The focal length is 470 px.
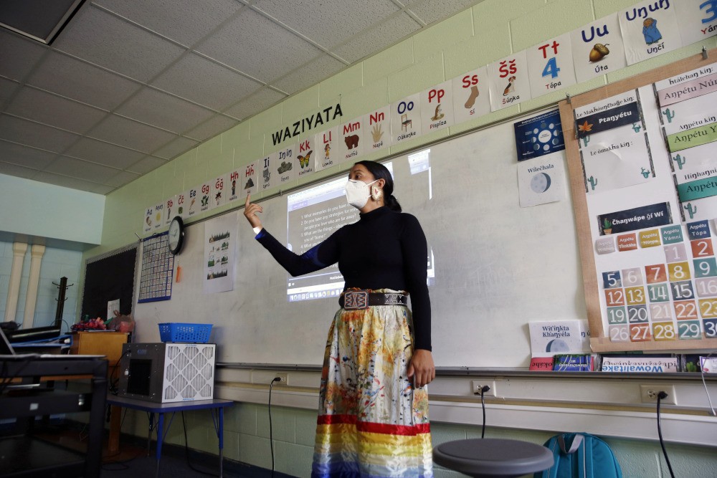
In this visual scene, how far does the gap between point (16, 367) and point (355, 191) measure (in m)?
1.28

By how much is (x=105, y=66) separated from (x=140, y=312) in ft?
7.66

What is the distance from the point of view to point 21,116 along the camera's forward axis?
12.4 ft

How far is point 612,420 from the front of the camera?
67.3 inches

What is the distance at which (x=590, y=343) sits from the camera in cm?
181

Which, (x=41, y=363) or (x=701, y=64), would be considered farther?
(x=701, y=64)

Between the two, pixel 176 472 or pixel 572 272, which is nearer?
pixel 572 272

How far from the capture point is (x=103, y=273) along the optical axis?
16.9ft

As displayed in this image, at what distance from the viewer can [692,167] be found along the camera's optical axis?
5.56 ft

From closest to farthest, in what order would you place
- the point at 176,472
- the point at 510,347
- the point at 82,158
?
1. the point at 510,347
2. the point at 176,472
3. the point at 82,158

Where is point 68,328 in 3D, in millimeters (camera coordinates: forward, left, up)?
(5457, 3385, -1046)

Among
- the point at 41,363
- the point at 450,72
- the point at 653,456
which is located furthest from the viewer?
the point at 450,72

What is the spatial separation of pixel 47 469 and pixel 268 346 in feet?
6.15

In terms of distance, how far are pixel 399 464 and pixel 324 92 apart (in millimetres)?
2481

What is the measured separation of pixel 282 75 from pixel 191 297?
6.44ft

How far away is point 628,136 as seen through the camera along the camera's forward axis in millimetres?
1854

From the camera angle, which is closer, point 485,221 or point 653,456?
point 653,456

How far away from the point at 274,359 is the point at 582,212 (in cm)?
208

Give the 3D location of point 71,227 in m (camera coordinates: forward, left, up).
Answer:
(5.24, 3.22, 0.13)

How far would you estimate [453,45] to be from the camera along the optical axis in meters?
2.54

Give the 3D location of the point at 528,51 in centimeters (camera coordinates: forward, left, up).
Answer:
(222, -81, 89)

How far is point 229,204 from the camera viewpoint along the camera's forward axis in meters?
3.77

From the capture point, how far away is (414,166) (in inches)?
100
